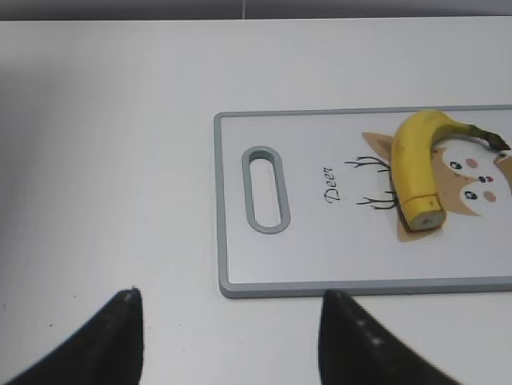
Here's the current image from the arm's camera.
After a 0.2 m push forward along its pointing axis, is the end effector still shy of the cutting board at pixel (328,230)?

Yes.

What's the sideways correction so the jaws line up with the cutting board in m? Count right as positive.

0.094

